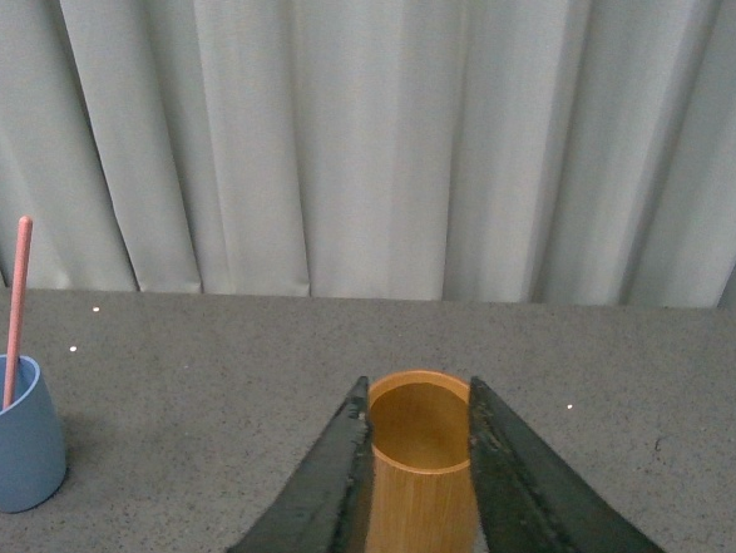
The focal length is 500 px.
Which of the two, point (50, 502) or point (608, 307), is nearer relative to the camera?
point (50, 502)

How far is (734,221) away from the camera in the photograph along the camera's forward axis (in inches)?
22.50

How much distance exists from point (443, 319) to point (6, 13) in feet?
1.798

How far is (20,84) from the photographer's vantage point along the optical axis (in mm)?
513

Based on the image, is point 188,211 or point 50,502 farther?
point 188,211

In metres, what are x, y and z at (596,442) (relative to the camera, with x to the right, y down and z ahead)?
(0.202, 0.147, 0.440)

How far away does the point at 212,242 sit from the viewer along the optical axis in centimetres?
62.3

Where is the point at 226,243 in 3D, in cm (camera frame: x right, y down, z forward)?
(-17.1, -4.0, 60.4)

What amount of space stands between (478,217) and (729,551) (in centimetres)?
39.2

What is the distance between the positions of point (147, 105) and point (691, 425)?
0.619m

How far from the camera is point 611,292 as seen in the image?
635 mm

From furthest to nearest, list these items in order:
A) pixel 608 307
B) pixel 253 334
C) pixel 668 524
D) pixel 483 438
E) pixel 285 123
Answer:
pixel 608 307 → pixel 253 334 → pixel 285 123 → pixel 668 524 → pixel 483 438

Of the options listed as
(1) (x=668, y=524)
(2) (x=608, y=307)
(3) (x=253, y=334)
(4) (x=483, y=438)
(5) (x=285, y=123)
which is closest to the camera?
(4) (x=483, y=438)

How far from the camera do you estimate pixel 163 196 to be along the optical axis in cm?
57.2

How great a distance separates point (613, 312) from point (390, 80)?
38.5cm

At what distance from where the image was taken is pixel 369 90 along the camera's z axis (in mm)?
514

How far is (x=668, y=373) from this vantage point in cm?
51.5

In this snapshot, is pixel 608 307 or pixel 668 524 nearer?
pixel 668 524

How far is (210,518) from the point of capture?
376 mm

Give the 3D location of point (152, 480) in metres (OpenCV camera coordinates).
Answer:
(-0.176, 0.167, 0.404)

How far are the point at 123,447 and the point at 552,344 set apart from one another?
445 millimetres

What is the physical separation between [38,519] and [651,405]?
537 millimetres

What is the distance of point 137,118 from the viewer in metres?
0.519
